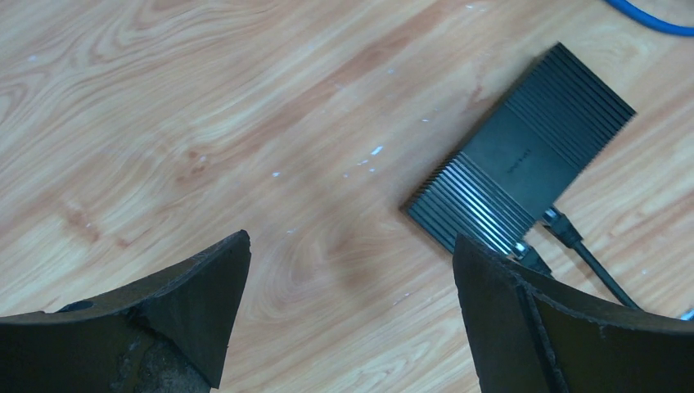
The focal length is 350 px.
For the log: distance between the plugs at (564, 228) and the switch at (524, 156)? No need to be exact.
6 cm
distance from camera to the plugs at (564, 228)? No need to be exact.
22 cm
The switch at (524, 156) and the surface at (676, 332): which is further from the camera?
the switch at (524, 156)
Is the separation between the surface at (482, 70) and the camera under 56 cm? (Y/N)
Y
